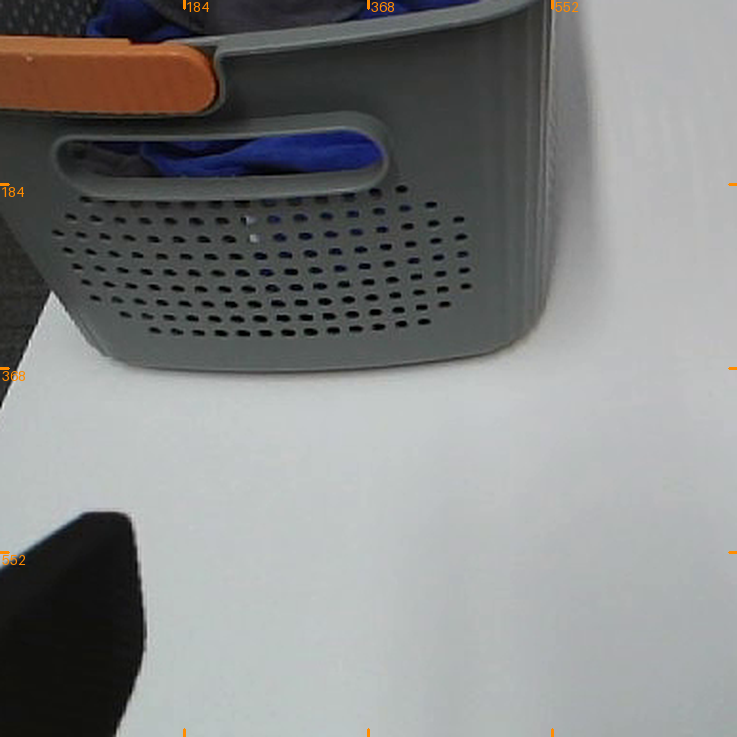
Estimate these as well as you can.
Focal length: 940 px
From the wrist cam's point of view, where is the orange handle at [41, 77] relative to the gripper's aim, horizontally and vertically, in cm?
13.8 to the left / 3.9 up
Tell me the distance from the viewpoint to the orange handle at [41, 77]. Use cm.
31.0
